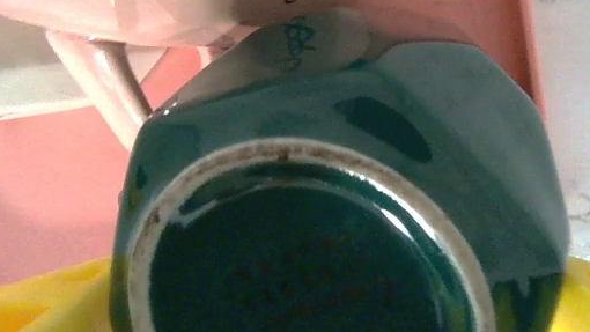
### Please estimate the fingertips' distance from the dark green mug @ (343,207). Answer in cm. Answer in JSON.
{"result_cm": 4.2}

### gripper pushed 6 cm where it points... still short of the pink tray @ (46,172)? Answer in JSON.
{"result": true}

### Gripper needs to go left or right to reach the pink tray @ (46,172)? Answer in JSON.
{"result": "left"}

